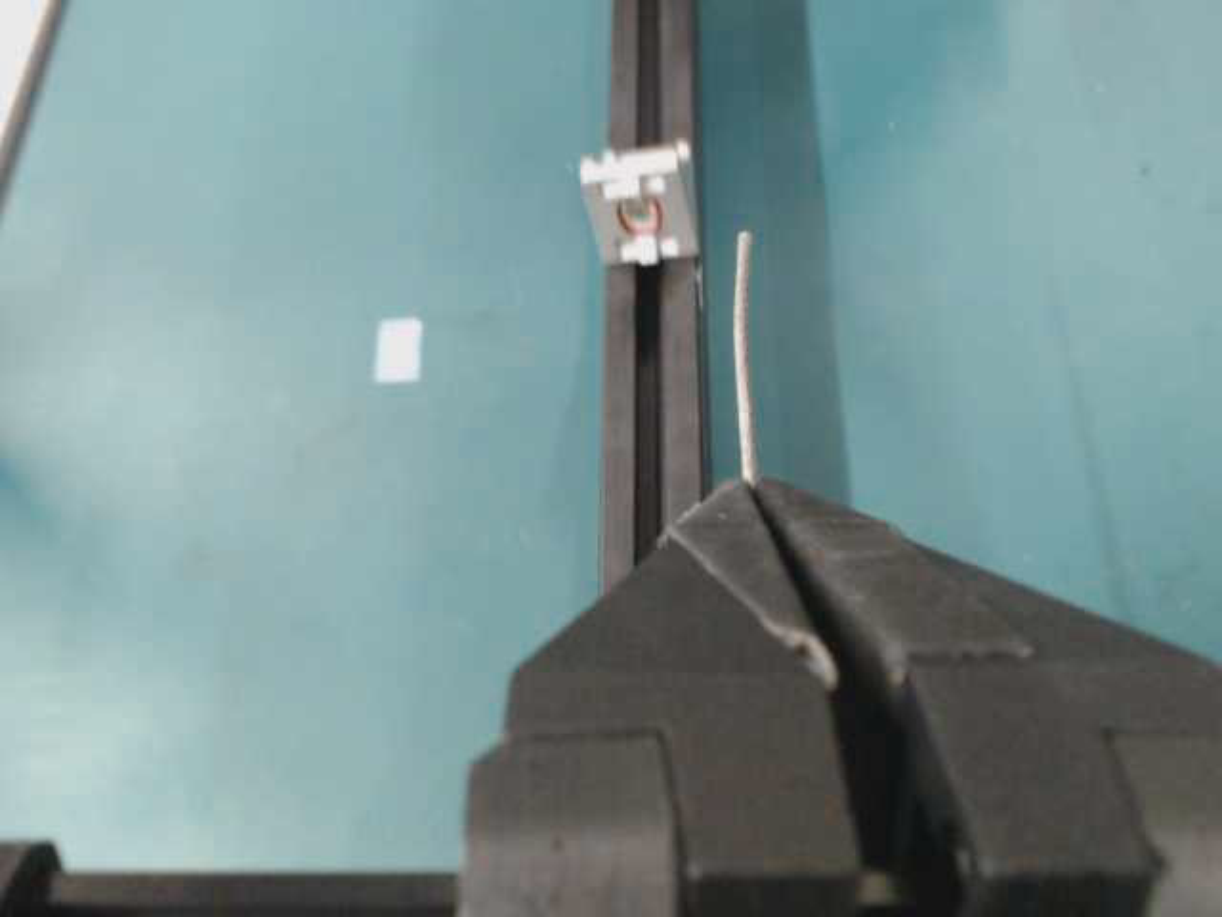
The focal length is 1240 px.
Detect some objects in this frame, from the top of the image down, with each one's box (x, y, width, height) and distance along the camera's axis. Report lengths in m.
black metal rail: [601, 0, 105, 588], 0.248 m
silver metal bracket: [580, 139, 119, 127], 0.242 m
small white square: [374, 317, 48, 67], 0.306 m

